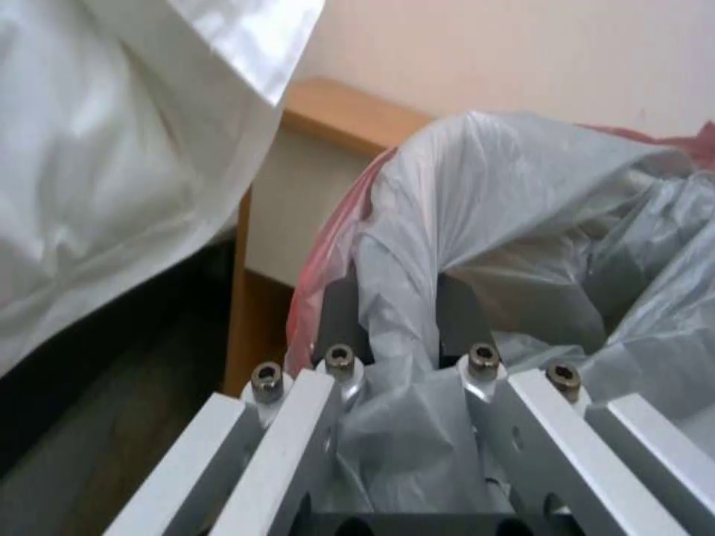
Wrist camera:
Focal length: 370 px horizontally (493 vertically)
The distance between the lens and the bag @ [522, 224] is 129 millimeters.
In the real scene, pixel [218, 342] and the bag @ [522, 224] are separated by 713 millimeters, point to point.
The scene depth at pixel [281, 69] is 224 millimeters.
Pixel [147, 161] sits 253 millimeters from the camera.
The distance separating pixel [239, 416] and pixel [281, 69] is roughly 187 millimeters.
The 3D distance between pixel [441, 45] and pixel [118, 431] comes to 710 millimeters.
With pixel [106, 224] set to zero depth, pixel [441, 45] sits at 405 millimeters.
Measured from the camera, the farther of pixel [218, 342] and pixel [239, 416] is pixel [218, 342].
